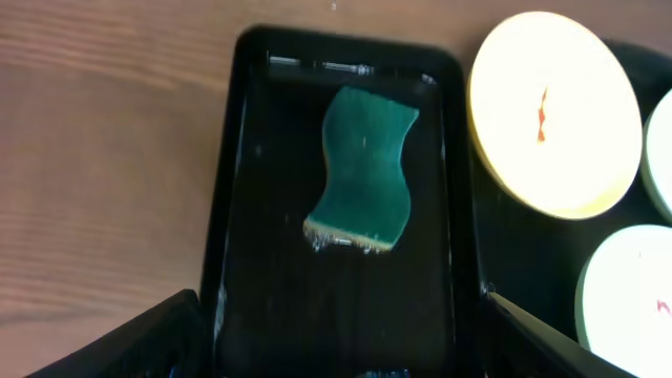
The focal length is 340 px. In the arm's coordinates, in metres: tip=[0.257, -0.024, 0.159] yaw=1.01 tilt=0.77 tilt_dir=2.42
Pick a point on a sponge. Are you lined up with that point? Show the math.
Sponge: pixel (361, 172)
Going straight down, the gripper lands at: (300, 301)
Offset right in the image ≈ 0.039 m
Offset up in the image ≈ 0.093 m
Image right, in the arm's axes = (cos(yaw), sin(yaw)) = (cos(1.01), sin(1.01)) = (0.532, 0.847)
Image up, in the arm's axes = (-sin(yaw), cos(yaw)) = (-0.847, 0.532)
Move = offset right * image right + offset up * image up = 0.039 * (0.532, 0.847) + 0.093 * (-0.847, 0.532) = (-0.058, 0.083) m
New position = tip + move = (0.257, -0.024) + (-0.058, 0.083) = (0.199, 0.059) m
Distance to move = sqrt((-0.058)^2 + 0.083^2) = 0.101 m
Lined up (within 0.02 m)? 0.101 >= 0.02, so no
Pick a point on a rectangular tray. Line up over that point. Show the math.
Rectangular tray: pixel (242, 210)
Going straight down, the gripper lands at: (300, 301)
Offset right in the image ≈ -0.049 m
Offset up in the image ≈ 0.066 m
Image right, in the arm's axes = (cos(yaw), sin(yaw)) = (cos(1.01), sin(1.01)) = (0.532, 0.847)
Image up, in the arm's axes = (-sin(yaw), cos(yaw)) = (-0.847, 0.532)
Move = offset right * image right + offset up * image up = -0.049 * (0.532, 0.847) + 0.066 * (-0.847, 0.532) = (-0.082, -0.006) m
New position = tip + move = (0.257, -0.024) + (-0.082, -0.006) = (0.175, -0.030) m
Distance to move = sqrt((-0.082)^2 + (-0.006)^2) = 0.082 m
Lined up to begin with (within 0.02 m)? 0.082 >= 0.02, so no
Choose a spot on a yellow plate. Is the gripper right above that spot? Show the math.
Yellow plate: pixel (554, 116)
Going straight down, the gripper lands at: (300, 301)
Offset right in the image ≈ 0.224 m
Offset up in the image ≈ 0.166 m
Image right, in the arm's axes = (cos(yaw), sin(yaw)) = (cos(1.01), sin(1.01)) = (0.532, 0.847)
Image up, in the arm's axes = (-sin(yaw), cos(yaw)) = (-0.847, 0.532)
Move = offset right * image right + offset up * image up = 0.224 * (0.532, 0.847) + 0.166 * (-0.847, 0.532) = (-0.021, 0.278) m
New position = tip + move = (0.257, -0.024) + (-0.021, 0.278) = (0.236, 0.254) m
Distance to move = sqrt((-0.021)^2 + 0.278^2) = 0.279 m
Lined up (within 0.02 m)? 0.279 >= 0.02, so no
